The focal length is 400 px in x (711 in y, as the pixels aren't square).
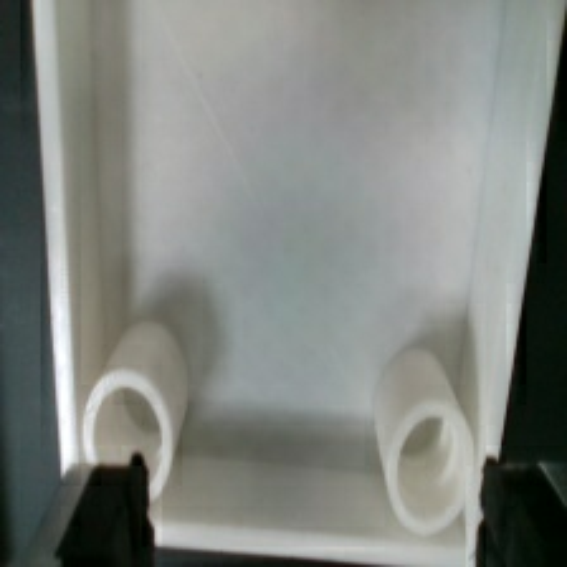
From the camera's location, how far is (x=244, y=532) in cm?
15.5

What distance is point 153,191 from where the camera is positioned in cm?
15.8

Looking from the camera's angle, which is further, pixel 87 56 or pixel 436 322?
pixel 436 322

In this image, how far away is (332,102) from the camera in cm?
15.2

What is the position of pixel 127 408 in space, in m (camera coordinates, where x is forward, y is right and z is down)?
(0.172, -0.068, 0.031)

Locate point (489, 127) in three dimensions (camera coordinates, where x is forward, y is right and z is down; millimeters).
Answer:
(153, 77, -32)

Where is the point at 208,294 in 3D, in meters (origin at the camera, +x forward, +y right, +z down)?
(0.166, -0.033, 0.004)

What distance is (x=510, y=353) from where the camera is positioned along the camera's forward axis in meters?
0.146

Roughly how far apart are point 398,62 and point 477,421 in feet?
0.277

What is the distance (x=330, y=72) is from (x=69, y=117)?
0.300 feet

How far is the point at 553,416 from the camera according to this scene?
179 millimetres

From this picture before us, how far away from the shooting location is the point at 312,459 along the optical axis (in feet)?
0.590

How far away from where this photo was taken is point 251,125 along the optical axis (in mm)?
154

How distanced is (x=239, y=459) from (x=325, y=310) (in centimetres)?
5.5

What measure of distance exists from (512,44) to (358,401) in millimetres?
97

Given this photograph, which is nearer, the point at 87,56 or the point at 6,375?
the point at 87,56

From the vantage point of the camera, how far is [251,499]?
0.165m

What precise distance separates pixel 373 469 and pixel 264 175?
0.089 meters

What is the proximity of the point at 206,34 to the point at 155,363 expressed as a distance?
0.071m

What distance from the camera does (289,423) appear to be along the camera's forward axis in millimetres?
177
